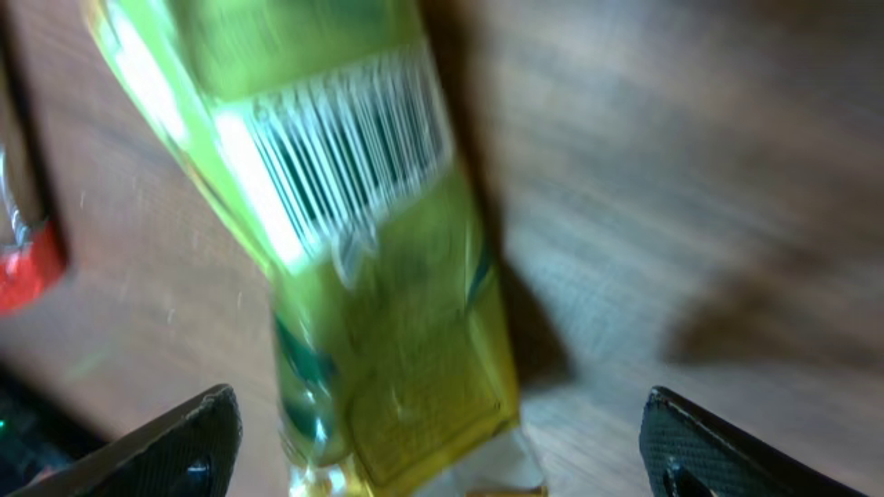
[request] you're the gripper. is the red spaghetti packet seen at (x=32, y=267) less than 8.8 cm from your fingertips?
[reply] nope
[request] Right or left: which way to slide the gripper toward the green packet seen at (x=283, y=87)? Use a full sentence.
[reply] Compared with the jaws, the green packet seen at (x=283, y=87) is off to the left.
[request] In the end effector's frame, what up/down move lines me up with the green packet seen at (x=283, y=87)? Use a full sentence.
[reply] The up/down offset of the green packet seen at (x=283, y=87) from the tool axis, in the gripper's frame, is 6.4 cm up.
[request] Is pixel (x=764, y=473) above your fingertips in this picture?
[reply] Nope.
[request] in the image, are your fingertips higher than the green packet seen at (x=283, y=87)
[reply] Nope.
